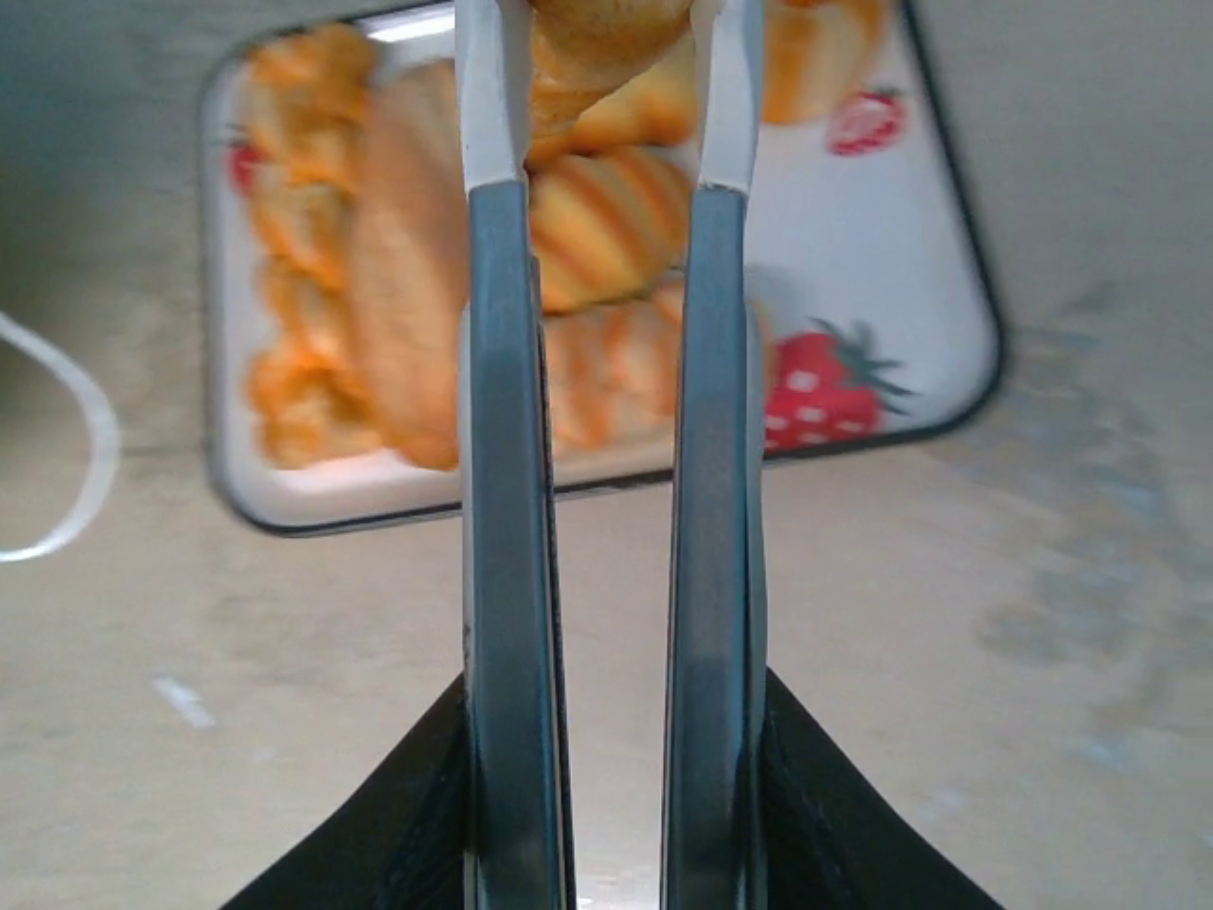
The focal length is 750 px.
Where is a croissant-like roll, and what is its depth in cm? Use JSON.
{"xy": [609, 213], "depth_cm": 30.4}
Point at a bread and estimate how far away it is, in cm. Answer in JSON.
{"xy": [823, 42], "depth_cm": 32.2}
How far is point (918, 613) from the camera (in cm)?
30.7
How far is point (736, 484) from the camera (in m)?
0.082
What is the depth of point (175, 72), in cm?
40.3
